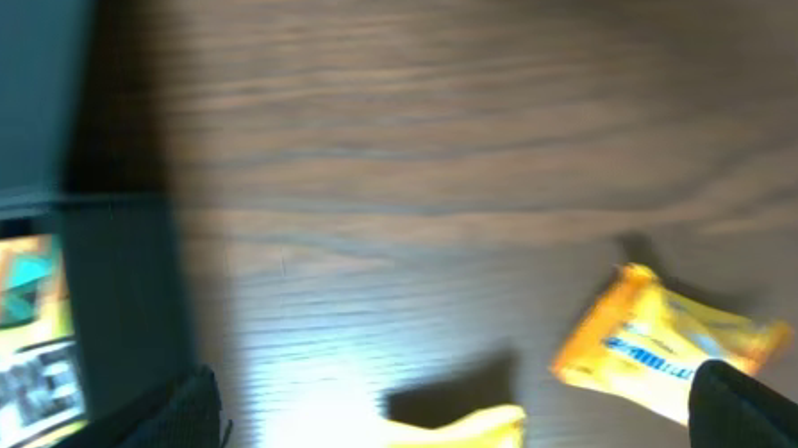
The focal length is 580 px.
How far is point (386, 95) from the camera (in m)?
0.262
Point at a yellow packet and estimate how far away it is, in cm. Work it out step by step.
Position in the image: (648, 334)
Edge pixels: (648, 407), (691, 301)
Span in pixels = √((691 - 648)² + (407 - 301)²) = 114 px
Real span ≈ 4.9 cm
Depth = focal length × real span / span in pixels = 580 × 4.9 / 114 = 24.9 cm
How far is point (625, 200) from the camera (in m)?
0.264
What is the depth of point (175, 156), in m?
0.262
